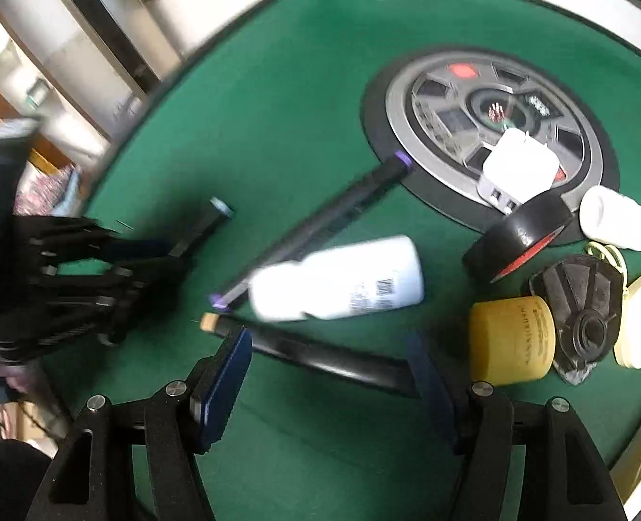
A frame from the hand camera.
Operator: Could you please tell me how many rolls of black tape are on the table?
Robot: Just one.
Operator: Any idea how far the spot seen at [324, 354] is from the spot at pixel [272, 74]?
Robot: 24.4 cm
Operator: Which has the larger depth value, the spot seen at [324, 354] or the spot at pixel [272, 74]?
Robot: the spot at pixel [272, 74]
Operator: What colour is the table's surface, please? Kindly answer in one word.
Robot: Green
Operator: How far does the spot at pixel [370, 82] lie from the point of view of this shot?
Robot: 19.7 cm
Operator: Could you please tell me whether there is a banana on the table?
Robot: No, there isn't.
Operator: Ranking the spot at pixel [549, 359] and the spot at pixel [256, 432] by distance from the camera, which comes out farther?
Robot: the spot at pixel [256, 432]
